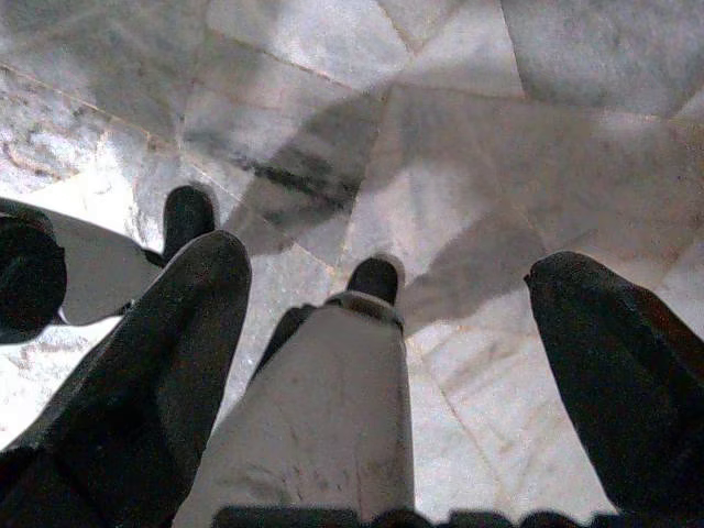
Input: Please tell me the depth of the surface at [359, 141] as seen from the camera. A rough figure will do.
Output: 24 in
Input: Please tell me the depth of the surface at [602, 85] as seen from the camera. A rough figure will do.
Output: 22 in
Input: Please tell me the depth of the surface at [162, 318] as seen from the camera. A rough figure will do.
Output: 3 in
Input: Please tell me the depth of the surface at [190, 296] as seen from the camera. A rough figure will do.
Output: 3 in
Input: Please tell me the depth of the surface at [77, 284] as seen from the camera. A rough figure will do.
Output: 14 in
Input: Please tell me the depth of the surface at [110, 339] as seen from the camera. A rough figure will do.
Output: 3 in
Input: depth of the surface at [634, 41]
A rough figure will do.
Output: 22 in
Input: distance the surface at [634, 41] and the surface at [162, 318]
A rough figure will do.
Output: 27 in
